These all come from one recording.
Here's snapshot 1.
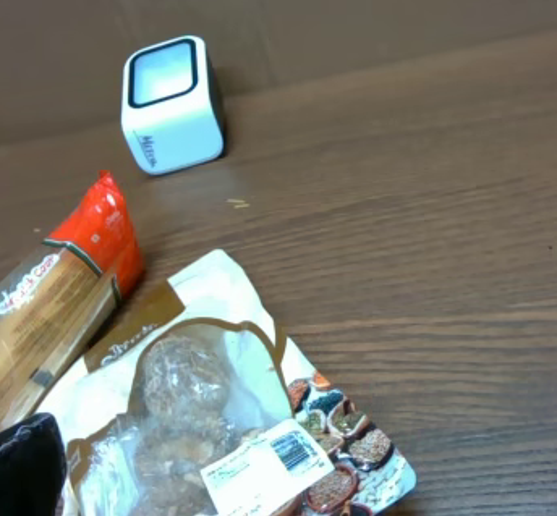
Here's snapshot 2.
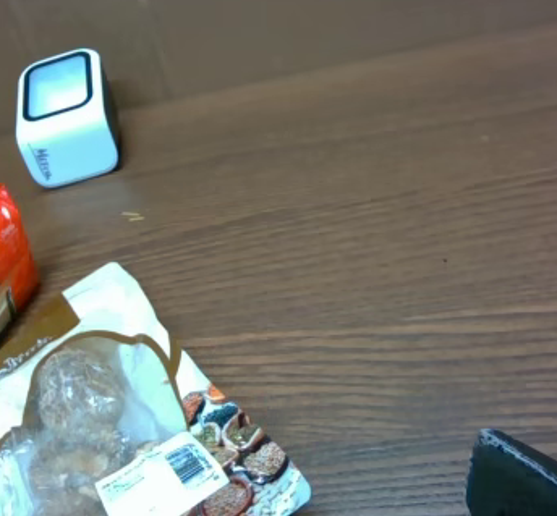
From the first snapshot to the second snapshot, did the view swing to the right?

yes

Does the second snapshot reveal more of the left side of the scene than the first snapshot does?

no

